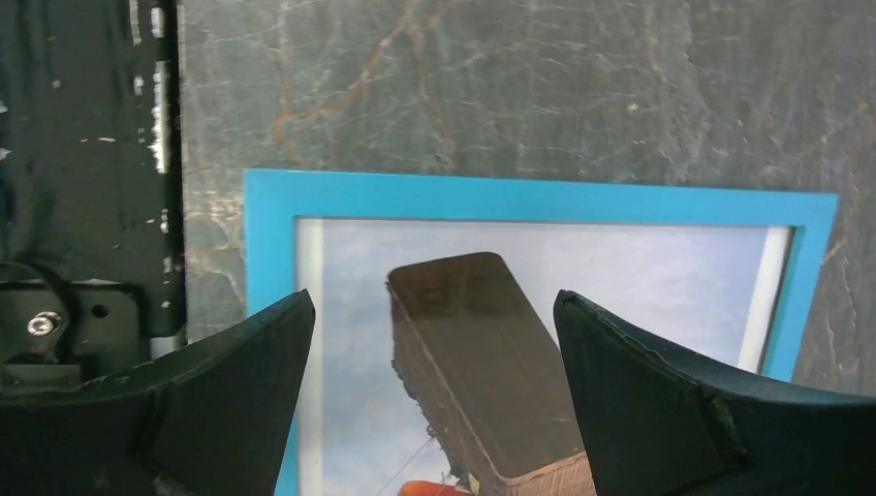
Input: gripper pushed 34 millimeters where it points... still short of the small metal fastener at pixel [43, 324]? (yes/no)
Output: No
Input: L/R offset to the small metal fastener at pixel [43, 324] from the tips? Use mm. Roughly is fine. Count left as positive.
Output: +170
